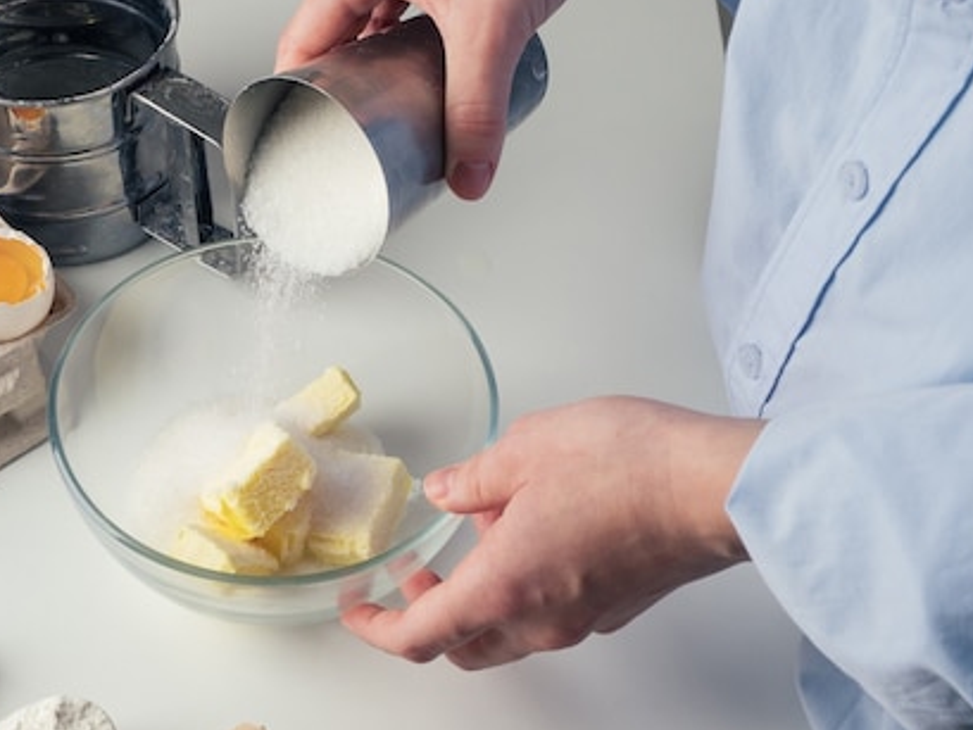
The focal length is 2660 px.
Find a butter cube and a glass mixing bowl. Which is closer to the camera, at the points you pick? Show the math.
Butter cube: pixel (260, 483), depth ≈ 89.2 cm
Glass mixing bowl: pixel (262, 355), depth ≈ 99.6 cm
Depths: 89.2 < 99.6
Answer: butter cube
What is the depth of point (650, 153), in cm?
107.4
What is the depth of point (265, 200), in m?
0.947
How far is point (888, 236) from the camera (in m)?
0.837
